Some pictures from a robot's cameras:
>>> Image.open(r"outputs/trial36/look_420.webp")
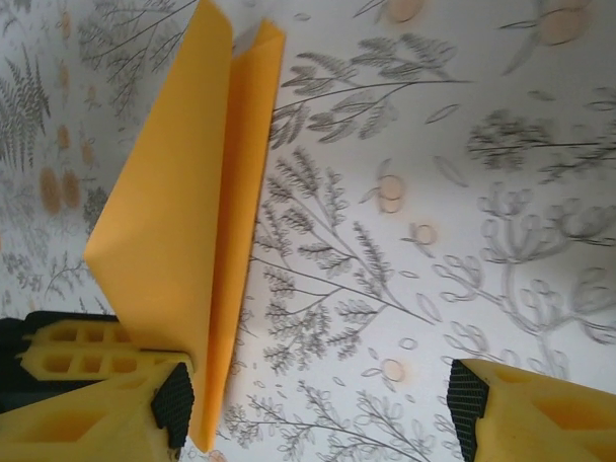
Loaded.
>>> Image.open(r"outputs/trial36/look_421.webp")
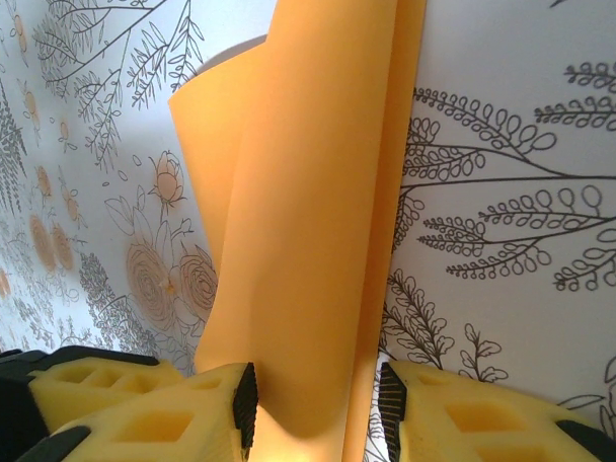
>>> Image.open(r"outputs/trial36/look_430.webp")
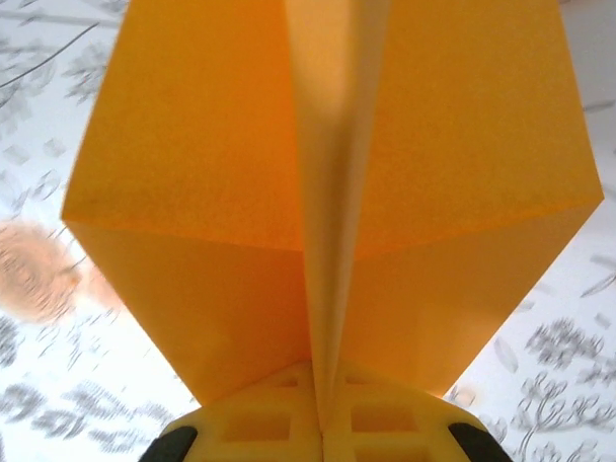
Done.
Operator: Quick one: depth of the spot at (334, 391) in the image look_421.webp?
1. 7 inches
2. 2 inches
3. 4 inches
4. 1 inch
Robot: 3
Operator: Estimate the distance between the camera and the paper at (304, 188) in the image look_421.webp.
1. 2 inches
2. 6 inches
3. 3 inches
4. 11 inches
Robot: 3
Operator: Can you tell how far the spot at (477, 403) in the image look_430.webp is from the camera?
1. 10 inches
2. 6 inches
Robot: 2
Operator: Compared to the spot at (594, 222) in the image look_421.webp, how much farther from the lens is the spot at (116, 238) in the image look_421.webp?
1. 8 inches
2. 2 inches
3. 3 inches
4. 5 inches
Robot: 4
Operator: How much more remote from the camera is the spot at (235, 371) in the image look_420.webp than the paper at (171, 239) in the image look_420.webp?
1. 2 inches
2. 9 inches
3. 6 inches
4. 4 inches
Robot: 1
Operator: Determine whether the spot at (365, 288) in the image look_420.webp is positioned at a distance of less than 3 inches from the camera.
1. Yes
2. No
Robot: 2
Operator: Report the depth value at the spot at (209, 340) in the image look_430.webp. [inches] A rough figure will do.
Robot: 3 inches.
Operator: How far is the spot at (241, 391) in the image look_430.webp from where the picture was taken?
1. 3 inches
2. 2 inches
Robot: 1
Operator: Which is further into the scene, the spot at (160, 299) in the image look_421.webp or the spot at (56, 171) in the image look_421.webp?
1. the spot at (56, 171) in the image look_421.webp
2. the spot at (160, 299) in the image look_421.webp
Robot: 1
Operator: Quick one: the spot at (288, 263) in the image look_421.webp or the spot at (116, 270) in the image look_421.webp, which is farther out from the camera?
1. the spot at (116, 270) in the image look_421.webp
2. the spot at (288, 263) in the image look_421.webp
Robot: 1
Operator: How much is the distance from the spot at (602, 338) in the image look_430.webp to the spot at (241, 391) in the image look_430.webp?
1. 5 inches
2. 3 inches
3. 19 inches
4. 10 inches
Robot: 1
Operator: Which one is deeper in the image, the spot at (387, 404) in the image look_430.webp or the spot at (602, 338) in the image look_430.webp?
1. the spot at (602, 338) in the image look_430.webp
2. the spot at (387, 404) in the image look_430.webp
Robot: 1
